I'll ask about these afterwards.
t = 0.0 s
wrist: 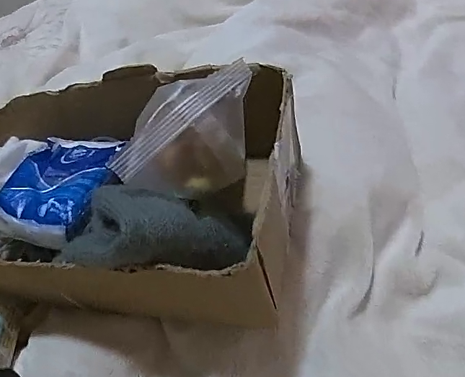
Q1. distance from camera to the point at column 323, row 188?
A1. 0.243 meters

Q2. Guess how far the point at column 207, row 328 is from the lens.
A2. 0.210 meters

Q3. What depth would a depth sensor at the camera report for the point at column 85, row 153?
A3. 0.222 meters

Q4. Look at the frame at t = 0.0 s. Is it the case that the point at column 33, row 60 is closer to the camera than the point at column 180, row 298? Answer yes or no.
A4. no

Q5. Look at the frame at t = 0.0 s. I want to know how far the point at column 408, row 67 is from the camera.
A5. 0.414 meters

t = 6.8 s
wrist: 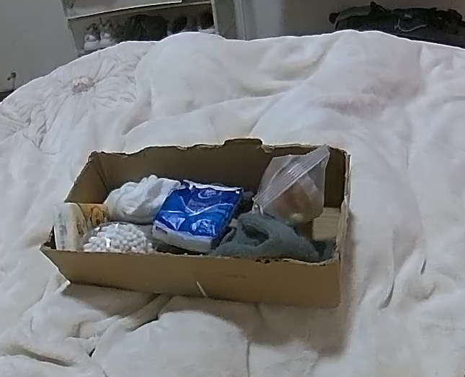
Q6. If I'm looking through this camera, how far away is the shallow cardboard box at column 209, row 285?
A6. 0.323 meters

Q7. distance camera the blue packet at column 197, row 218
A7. 0.331 meters

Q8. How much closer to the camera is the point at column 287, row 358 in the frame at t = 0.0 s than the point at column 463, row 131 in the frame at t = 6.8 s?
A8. 0.364 meters

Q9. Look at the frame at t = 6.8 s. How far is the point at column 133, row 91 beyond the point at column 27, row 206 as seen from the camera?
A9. 0.209 meters

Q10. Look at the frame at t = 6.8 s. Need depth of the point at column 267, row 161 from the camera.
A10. 0.375 meters

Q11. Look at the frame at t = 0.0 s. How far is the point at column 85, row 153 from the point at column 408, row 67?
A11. 0.335 meters

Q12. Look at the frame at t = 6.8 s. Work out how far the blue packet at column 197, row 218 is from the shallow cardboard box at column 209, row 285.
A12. 0.051 meters

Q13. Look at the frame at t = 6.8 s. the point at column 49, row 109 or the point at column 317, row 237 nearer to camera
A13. the point at column 317, row 237

